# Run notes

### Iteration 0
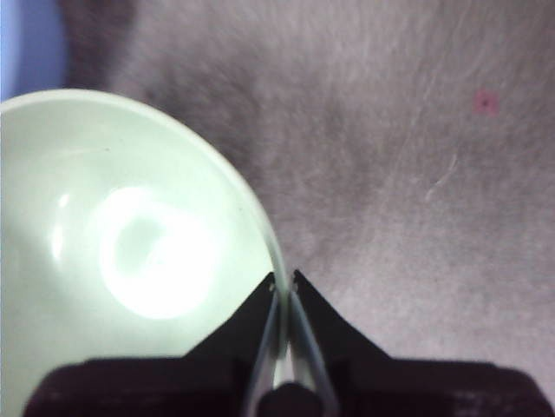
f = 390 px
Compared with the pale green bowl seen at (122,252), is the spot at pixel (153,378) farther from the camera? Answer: no
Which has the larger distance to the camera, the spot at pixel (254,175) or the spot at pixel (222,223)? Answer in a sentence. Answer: In terms of distance to the camera, between the spot at pixel (254,175) and the spot at pixel (222,223) the larger belongs to the spot at pixel (254,175).
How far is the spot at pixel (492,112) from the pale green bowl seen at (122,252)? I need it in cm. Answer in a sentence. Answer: The distance of the spot at pixel (492,112) from the pale green bowl seen at (122,252) is about 17.0 centimetres.

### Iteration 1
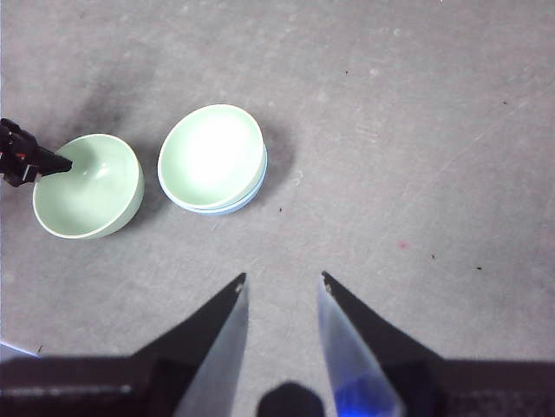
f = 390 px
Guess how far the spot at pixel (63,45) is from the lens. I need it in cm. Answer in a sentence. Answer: The distance from the camera to the spot at pixel (63,45) is 63.6 centimetres.

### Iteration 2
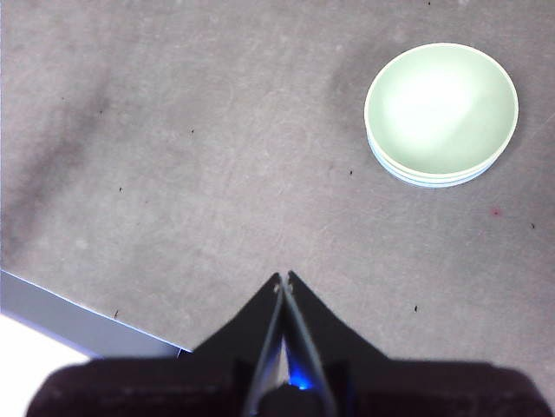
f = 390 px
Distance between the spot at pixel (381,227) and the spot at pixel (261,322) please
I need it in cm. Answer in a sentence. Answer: The direct distance between the spot at pixel (381,227) and the spot at pixel (261,322) works out to 36.2 centimetres.
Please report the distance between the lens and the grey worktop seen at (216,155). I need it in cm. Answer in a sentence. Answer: The grey worktop seen at (216,155) has a depth from the camera of 49.8 centimetres.
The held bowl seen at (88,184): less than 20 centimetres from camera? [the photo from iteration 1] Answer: no

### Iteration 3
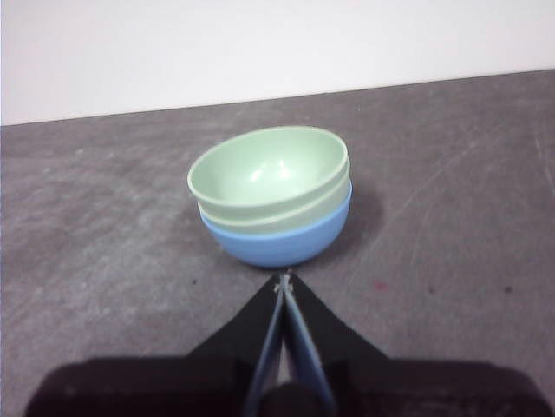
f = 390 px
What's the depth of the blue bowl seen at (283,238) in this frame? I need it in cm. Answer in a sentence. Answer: In camera coordinates, the blue bowl seen at (283,238) has a depth of 29.3 centimetres.
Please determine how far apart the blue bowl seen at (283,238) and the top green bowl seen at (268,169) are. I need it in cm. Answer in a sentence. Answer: From the blue bowl seen at (283,238) to the top green bowl seen at (268,169) it is 11.6 centimetres.
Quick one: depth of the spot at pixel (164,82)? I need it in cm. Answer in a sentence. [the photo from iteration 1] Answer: The distance between the lens and the spot at pixel (164,82) is 59.6 centimetres.
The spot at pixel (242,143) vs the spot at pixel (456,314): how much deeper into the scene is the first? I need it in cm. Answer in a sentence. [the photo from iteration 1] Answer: The depth of the spot at pixel (242,143) exceeds that of the spot at pixel (456,314) by 8.4 centimetres.
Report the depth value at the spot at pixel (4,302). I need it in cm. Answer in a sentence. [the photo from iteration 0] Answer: Measured from the camera, the spot at pixel (4,302) is 14.8 centimetres away.
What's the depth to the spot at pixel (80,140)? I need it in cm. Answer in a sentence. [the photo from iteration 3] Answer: Along the camera's viewing axis, the spot at pixel (80,140) is 72.9 centimetres out.
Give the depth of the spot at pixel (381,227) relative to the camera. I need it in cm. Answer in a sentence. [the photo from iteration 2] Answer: The distance from the camera to the spot at pixel (381,227) is 43.7 centimetres.
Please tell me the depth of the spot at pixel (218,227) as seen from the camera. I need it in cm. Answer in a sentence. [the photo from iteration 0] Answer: Along the camera's viewing axis, the spot at pixel (218,227) is 15.9 centimetres out.
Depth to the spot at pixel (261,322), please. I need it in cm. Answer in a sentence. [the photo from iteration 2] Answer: The depth of the spot at pixel (261,322) is 9.4 centimetres.
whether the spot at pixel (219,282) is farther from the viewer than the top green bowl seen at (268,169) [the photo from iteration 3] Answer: no
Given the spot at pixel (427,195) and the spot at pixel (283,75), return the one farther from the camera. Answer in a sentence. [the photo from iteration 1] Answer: Looking at the spot at pixel (427,195) and the spot at pixel (283,75), the one further back is the spot at pixel (283,75).
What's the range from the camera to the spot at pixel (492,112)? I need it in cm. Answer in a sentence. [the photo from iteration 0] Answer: The spot at pixel (492,112) appears at a camera distance of 16.9 centimetres.
